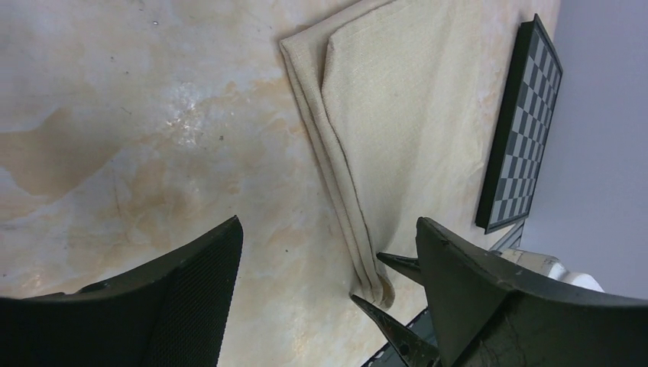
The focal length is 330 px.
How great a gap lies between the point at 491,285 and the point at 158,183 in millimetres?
140

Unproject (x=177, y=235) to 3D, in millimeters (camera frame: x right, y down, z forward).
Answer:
(-75, 25, 162)

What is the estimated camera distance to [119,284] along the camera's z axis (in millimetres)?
77

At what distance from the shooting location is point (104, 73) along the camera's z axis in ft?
0.415

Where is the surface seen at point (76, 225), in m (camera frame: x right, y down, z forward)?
(-0.101, 0.017, 0.130)

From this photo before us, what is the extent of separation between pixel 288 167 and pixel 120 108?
0.097 m

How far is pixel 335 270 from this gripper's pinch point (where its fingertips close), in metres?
0.128

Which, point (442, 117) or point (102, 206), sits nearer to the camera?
point (102, 206)

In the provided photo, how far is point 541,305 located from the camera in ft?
0.199

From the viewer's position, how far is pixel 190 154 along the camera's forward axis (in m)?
0.158

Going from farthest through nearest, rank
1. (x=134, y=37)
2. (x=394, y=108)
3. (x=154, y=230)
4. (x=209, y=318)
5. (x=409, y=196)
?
(x=409, y=196) → (x=394, y=108) → (x=154, y=230) → (x=134, y=37) → (x=209, y=318)

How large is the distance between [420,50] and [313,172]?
157mm

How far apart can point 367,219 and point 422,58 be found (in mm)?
152

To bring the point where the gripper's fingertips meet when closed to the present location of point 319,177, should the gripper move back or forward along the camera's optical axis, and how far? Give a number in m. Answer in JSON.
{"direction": "forward", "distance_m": 0.080}

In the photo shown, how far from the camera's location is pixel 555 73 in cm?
62.9

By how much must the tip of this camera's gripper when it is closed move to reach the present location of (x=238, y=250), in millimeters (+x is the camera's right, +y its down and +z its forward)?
(-39, 10, -6)

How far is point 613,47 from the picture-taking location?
0.628 meters

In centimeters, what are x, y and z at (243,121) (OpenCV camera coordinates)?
(-4.6, -3.3, 17.6)

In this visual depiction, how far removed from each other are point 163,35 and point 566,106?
800 mm

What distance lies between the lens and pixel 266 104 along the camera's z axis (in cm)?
18.4

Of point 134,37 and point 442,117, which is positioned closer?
point 134,37

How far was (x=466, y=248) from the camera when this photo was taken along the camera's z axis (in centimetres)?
10.5

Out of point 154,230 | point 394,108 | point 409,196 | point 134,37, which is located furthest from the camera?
point 409,196

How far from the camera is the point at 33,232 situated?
12.1 centimetres

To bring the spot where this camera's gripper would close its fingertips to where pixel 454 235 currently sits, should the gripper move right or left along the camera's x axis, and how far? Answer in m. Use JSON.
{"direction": "right", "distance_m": 0.045}

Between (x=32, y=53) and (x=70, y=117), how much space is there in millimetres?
23

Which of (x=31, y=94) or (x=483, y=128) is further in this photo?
(x=483, y=128)
